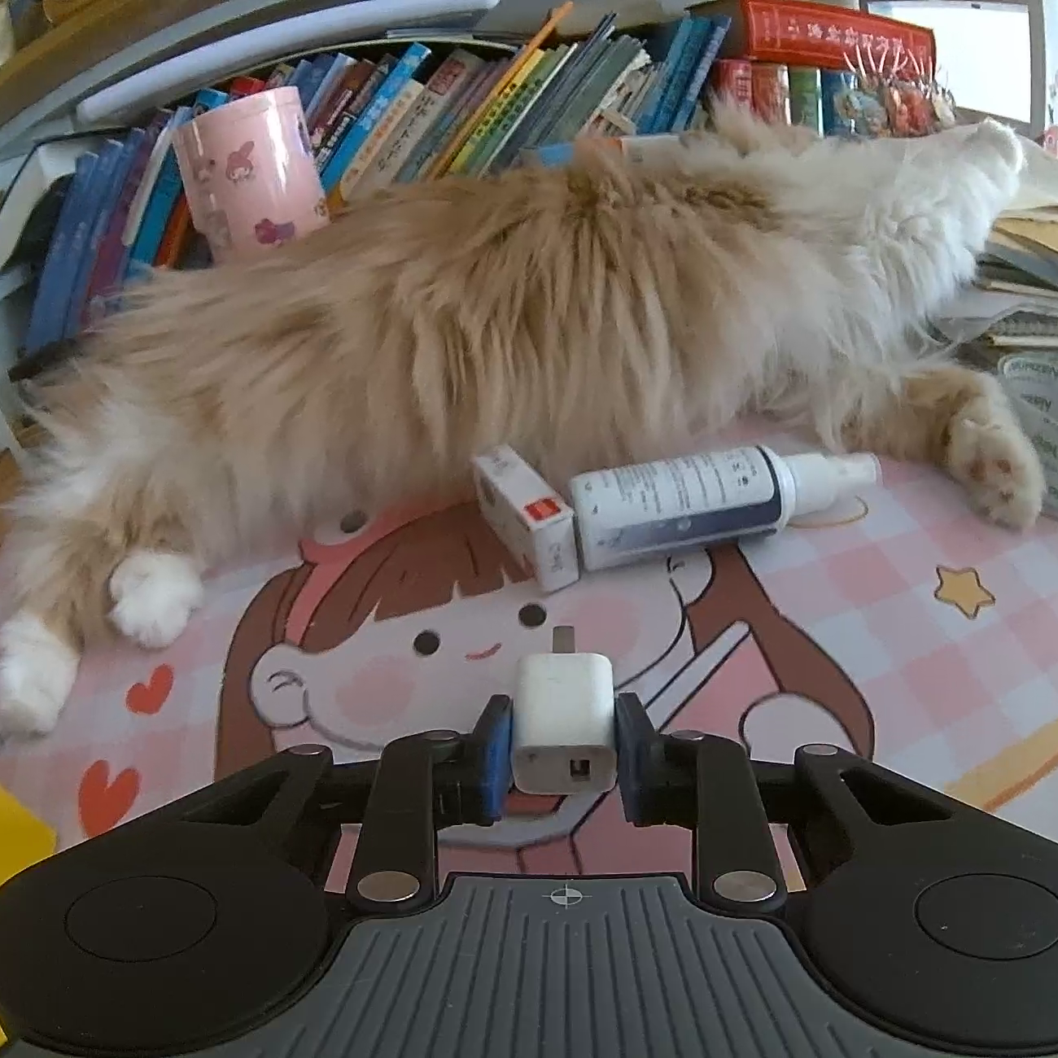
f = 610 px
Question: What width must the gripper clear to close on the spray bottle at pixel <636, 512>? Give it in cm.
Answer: Approximately 3 centimetres.

